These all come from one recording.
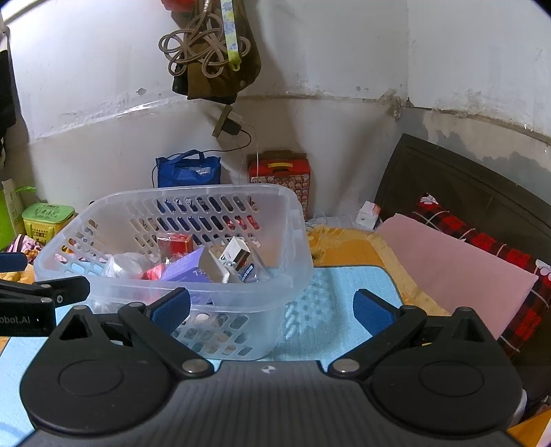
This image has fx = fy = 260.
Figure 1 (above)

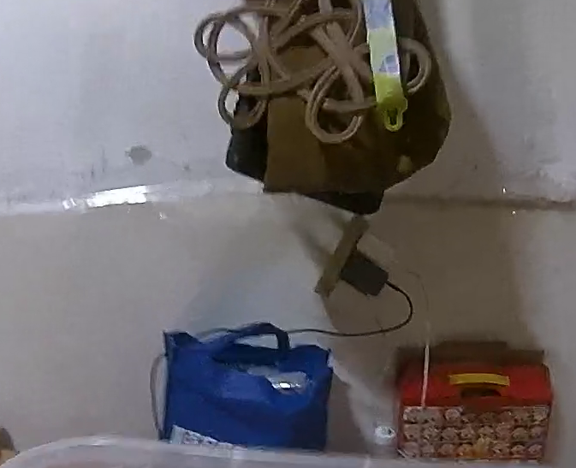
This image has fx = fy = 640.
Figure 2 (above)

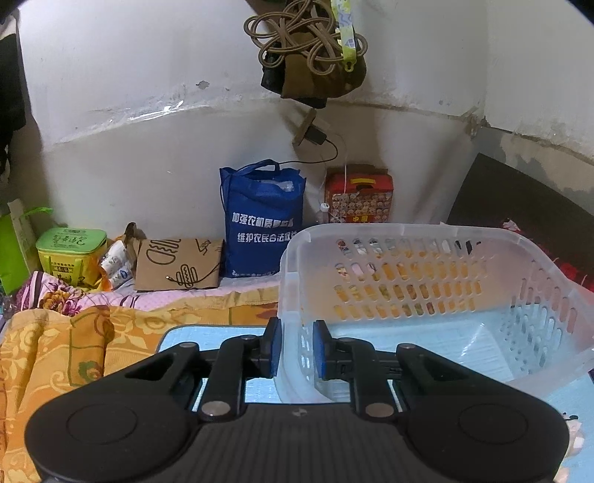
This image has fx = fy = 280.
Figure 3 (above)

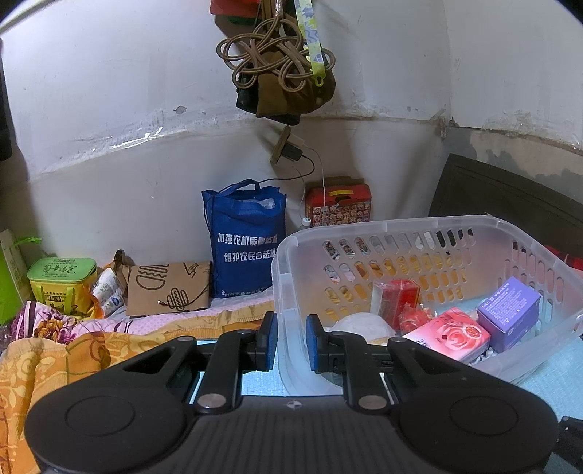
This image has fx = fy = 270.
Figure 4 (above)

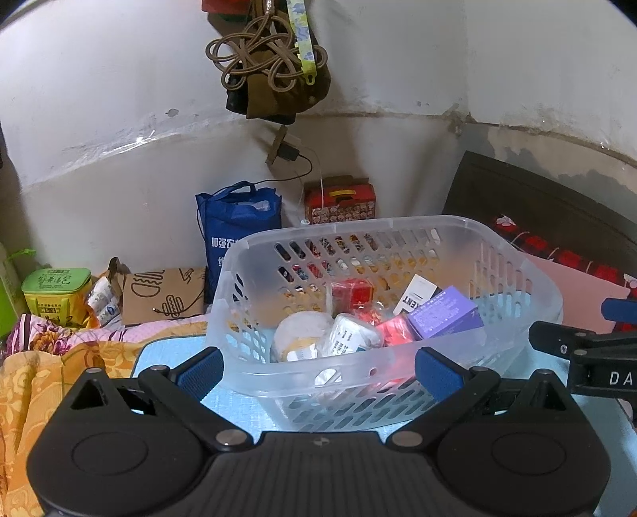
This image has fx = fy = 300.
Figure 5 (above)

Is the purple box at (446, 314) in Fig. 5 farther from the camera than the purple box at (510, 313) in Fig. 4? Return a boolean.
True
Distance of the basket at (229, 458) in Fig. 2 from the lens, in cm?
29.1cm.
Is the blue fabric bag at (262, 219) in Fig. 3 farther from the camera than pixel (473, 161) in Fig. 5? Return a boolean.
False
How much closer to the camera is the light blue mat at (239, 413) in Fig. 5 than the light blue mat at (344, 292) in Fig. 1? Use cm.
5.8cm.
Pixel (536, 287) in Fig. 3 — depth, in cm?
22.5cm.
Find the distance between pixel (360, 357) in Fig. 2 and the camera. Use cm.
98.7cm.
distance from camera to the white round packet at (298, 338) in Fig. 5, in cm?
26.2cm.
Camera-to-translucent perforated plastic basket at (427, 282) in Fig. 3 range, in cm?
28.5cm.
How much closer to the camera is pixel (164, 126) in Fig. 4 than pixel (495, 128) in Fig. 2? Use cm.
25.9cm.
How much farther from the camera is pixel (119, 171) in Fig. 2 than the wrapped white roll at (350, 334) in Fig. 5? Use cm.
76.5cm.
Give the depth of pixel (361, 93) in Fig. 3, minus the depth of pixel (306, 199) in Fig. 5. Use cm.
-20.4cm.
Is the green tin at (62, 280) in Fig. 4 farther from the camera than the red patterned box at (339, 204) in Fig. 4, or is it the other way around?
The red patterned box.
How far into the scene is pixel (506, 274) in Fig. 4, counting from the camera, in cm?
25.8cm.
